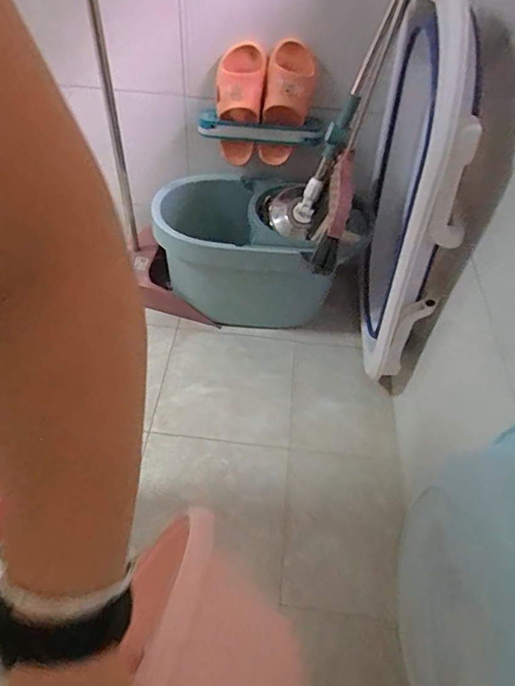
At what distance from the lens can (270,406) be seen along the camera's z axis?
1.10 m

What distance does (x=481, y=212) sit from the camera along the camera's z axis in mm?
874

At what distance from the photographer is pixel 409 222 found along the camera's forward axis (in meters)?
1.02

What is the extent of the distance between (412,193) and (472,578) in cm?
78.5

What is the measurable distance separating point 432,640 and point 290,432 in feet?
1.99

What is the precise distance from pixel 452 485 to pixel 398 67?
30.28 inches

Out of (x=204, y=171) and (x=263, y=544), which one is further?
(x=204, y=171)

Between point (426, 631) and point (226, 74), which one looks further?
point (226, 74)

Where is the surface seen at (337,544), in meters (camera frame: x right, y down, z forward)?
(0.150, 0.380, 0.919)

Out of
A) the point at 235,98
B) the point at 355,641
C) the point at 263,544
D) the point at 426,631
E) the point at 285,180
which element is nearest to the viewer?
the point at 426,631

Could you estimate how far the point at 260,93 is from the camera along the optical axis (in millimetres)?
1013

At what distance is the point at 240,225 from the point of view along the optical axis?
1232mm

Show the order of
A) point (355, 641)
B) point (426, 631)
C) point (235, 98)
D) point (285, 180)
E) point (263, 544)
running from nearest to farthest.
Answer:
point (426, 631) < point (355, 641) < point (263, 544) < point (235, 98) < point (285, 180)

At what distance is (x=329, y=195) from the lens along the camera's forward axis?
1006 mm

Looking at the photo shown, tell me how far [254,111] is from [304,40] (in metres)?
0.16

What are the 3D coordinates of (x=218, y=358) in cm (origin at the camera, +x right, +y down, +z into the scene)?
(-9.6, 3.9, 118.6)

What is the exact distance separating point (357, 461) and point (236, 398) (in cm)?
29.8

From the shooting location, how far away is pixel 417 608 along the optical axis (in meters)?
0.47

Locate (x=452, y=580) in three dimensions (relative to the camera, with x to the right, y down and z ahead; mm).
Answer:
(173, 212, 436)

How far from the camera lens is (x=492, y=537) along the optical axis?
407 millimetres

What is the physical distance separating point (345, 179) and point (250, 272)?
27.3 centimetres

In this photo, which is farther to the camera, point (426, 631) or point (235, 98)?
point (235, 98)

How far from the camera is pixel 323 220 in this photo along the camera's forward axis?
101.6cm
